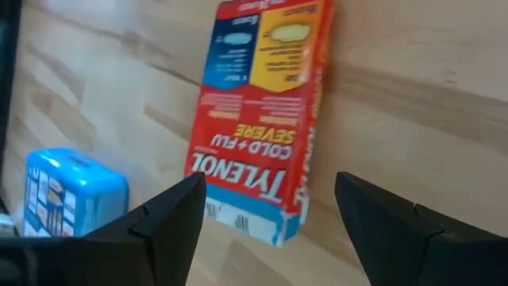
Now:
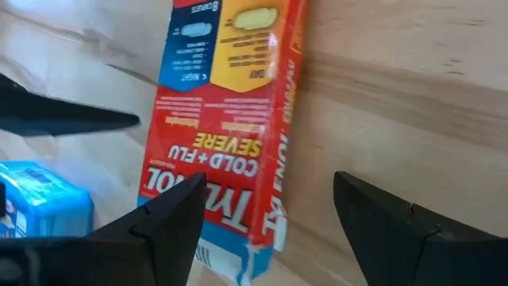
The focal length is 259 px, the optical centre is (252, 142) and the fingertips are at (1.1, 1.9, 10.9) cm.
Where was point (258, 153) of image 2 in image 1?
[291, 140]
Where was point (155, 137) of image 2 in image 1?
[200, 127]
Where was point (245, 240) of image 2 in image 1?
[280, 209]
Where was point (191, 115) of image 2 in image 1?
[233, 110]
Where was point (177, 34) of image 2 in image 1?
[219, 41]
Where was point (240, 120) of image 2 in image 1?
[276, 114]
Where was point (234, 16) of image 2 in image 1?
[271, 29]
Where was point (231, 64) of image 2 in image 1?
[268, 69]
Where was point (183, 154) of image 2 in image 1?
[225, 142]
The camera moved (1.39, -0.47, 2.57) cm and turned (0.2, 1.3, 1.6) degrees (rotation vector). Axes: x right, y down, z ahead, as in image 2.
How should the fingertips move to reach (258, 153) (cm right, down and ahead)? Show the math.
Match in image 1: (291, 140)
Lens distortion: small
Corrected for the turn = (291, 140) rotated by (-0.2, -1.3, -1.6) degrees = (285, 140)
Shift in x = 285 − 258 = 27 px
Pixels from centre = 285 − 252 = 33 px
Depth = (focal length × move right − pixels from centre × move ahead) / shift = (259 × 1.39 − 33 × 2.57) / 27 = (360.01 − 84.81) / 27 = 275.2 / 27 = 10.2 cm
Right of the camera = (x − centre x) × depth / focal length = (258 − 252) × 10.2 / 259 = 0.2 cm
Down from the camera = (y − centre y) × depth / focal length = (153 − 142) × 10.2 / 259 = 0.4 cm
From the fingertips = (right, down, depth) − fingertips = (0.2, 0.4, 10.2) − (1.1, 1.9, 10.9) = (-0.9, -1.5, -0.7) cm
Would the fingertips close on that exact spot? maybe
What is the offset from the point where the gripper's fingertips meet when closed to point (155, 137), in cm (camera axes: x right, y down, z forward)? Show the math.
Match in image 1: (200, 127)
Lens distortion: small
Corrected for the turn = (200, 127) rotated by (-0.2, -1.3, -1.6) degrees = (193, 129)
Shift in x = 193 − 155 = 38 px
Pixels from centre = 193 − 252 = -59 px
Depth = (focal length × move right − pixels from centre × move ahead) / shift = (259 × 1.39 − (-59) × 2.57) / 38 = (360.01 − (-151.63)) / 38 = 511.64 / 38 = 13.5 cm
Right of the camera = (x − centre x) × depth / focal length = (155 − 252) × 13.5 / 259 = -5.1 cm
Down from the camera = (y − centre y) × depth / focal length = (137 − 142) × 13.5 / 259 = -0.3 cm
From the fingertips = (right, down, depth) − fingertips = (-5.1, -0.3, 13.5) − (1.1, 1.9, 10.9) = (-6.2, -2.2, 2.6) cm
Would the fingertips close on that exact spot? no
